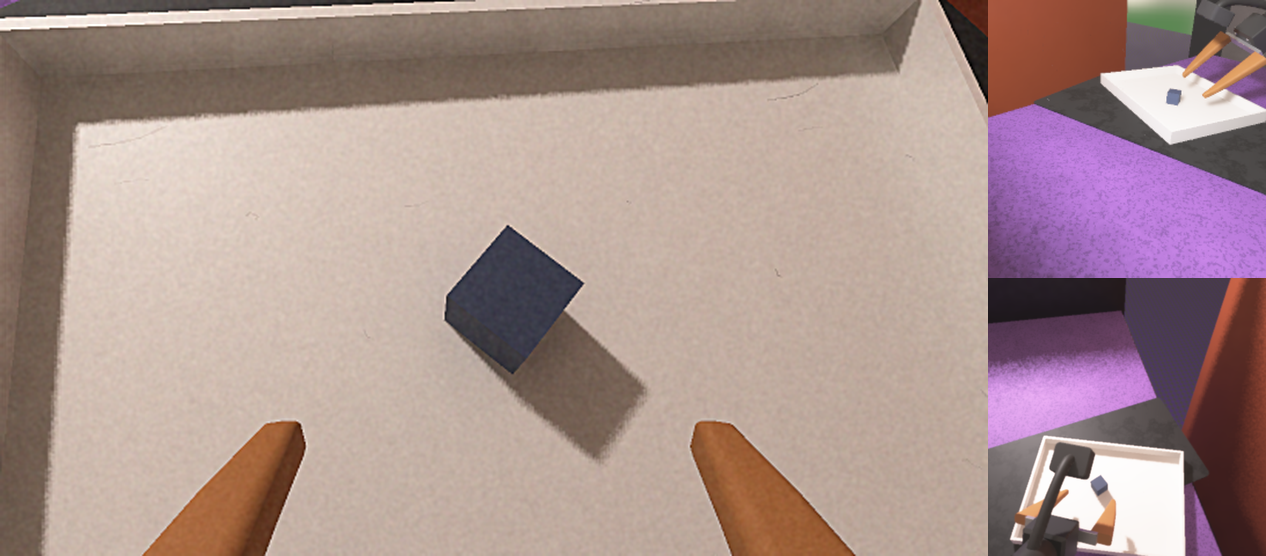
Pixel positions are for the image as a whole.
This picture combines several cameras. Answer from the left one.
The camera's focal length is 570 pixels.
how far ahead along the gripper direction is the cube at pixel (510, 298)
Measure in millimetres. 29 millimetres
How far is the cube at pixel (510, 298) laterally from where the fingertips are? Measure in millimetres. right: 3 millimetres
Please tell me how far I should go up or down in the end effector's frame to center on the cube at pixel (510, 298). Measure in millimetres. up: 12 millimetres
